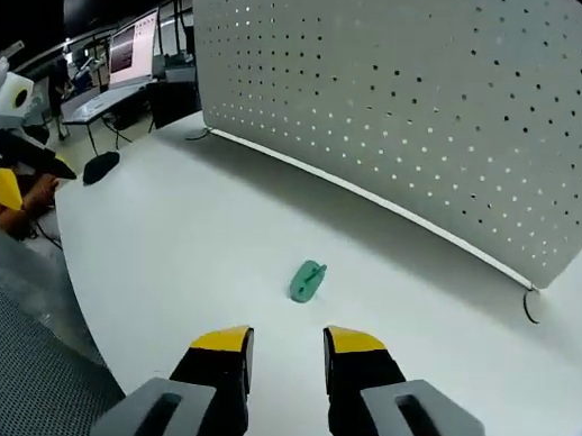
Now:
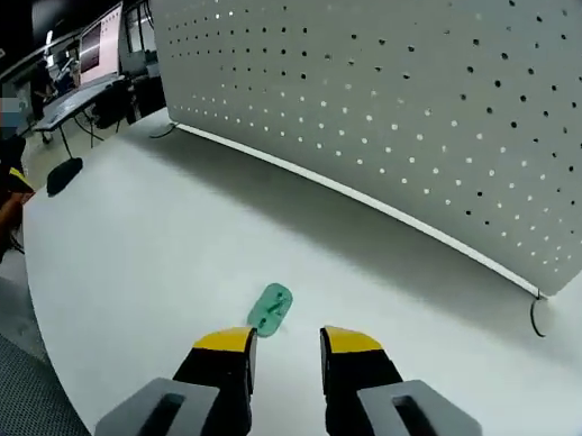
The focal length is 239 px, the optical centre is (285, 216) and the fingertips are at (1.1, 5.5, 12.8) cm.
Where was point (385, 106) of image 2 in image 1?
[397, 124]
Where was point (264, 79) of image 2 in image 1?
[296, 95]
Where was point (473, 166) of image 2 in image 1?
[468, 174]
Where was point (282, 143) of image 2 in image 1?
[310, 151]
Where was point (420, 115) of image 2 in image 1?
[425, 131]
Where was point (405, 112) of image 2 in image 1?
[412, 129]
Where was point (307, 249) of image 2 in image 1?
[332, 238]
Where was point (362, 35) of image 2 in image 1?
[381, 65]
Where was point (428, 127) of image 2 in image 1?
[431, 141]
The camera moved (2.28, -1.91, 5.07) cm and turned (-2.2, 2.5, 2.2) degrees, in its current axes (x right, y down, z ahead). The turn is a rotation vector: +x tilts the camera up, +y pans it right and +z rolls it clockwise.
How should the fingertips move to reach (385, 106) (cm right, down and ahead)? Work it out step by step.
In image 1: (397, 124)
Lens distortion: too large to triangulate
Depth by eye ~ 18.5 cm
Right of the camera ~ 9.1 cm
Down from the camera ~ -10.0 cm
Offset = (right, down, depth) - fingertips = (9.1, -10.0, 18.5) - (1.1, 5.5, 12.8) = (8.0, -15.5, 5.7) cm
Would the fingertips close on that exact spot? no
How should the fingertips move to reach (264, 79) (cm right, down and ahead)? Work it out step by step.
In image 1: (296, 95)
Lens distortion: too large to triangulate
Depth by eye ~ 24.3 cm
Right of the camera ~ -2.4 cm
Down from the camera ~ -16.0 cm
Offset = (right, down, depth) - fingertips = (-2.4, -16.0, 24.3) - (1.1, 5.5, 12.8) = (-3.5, -21.5, 11.5) cm
Would the fingertips close on that exact spot? no
